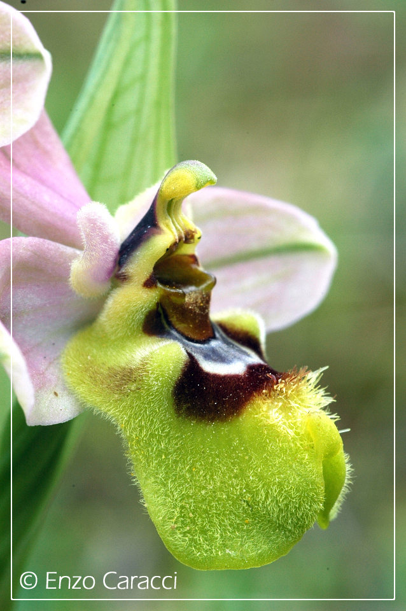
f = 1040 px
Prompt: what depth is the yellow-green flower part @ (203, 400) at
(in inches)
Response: 1.4 inches.

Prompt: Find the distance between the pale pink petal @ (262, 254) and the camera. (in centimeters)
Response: 4.7 centimeters.

